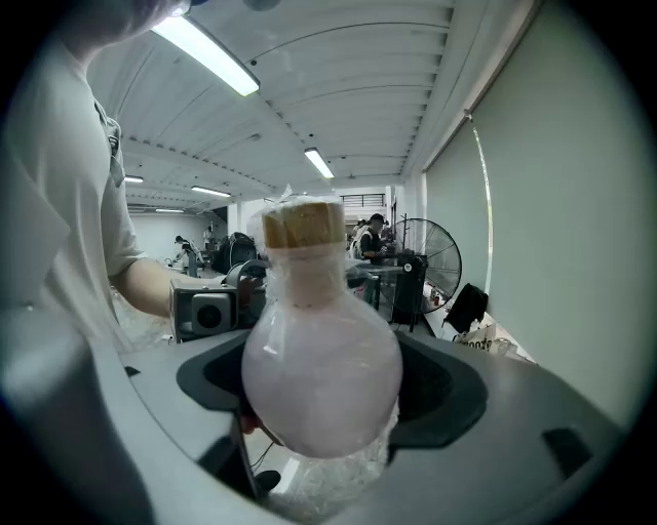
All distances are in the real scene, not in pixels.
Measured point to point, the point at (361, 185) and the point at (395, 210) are 1.29 m apart.
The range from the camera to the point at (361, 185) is 4.18 m.
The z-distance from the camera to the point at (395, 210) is 4.41 m.
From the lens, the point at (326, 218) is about 0.07 m away.
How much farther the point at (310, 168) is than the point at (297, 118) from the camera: 1.74 m.
